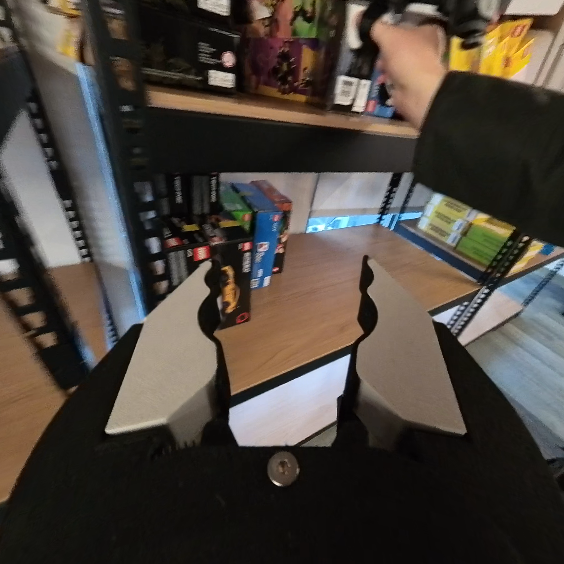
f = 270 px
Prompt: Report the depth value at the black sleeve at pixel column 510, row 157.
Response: 24 cm

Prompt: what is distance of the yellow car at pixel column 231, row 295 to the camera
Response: 65 cm

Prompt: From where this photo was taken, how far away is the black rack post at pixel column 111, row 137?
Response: 23 cm

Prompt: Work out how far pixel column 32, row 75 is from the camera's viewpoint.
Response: 59 cm

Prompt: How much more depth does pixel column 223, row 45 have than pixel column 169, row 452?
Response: 22 cm

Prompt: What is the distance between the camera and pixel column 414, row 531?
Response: 4 cm

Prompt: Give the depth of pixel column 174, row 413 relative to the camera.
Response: 6 cm

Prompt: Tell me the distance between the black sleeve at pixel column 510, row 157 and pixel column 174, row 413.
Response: 32 cm

